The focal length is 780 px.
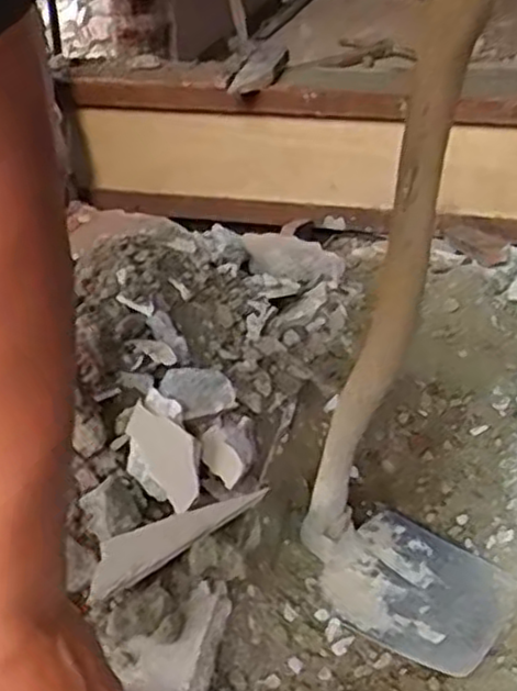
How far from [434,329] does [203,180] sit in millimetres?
727

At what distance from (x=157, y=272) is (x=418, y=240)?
52.2 cm

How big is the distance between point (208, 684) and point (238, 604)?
10.2 centimetres

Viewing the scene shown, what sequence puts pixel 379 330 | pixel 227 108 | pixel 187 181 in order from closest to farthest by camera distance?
pixel 379 330, pixel 227 108, pixel 187 181

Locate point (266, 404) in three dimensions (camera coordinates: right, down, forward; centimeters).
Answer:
(1.1, 7.9, 103.4)

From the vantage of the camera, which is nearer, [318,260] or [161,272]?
[161,272]

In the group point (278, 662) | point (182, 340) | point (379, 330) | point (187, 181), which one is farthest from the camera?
point (187, 181)

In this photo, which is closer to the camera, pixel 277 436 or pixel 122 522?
pixel 122 522

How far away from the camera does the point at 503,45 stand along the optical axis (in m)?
2.341

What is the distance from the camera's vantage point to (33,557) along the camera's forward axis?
350 millimetres

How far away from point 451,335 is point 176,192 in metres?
0.825

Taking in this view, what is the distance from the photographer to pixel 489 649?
843 mm

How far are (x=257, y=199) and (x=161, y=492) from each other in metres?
1.031

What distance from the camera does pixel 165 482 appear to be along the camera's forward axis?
889 millimetres

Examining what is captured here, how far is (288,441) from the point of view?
3.398 feet

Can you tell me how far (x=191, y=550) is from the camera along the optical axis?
830 mm

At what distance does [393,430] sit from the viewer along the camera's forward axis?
1.204 metres

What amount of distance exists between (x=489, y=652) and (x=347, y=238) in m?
0.997

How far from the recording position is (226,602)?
81.7cm

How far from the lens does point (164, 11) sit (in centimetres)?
224.5

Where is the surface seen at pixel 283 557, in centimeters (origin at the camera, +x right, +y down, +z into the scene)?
(3.1, 26.0, 94.1)

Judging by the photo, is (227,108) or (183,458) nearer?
(183,458)

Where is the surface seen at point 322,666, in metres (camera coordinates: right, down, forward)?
(0.071, 0.359, 0.851)
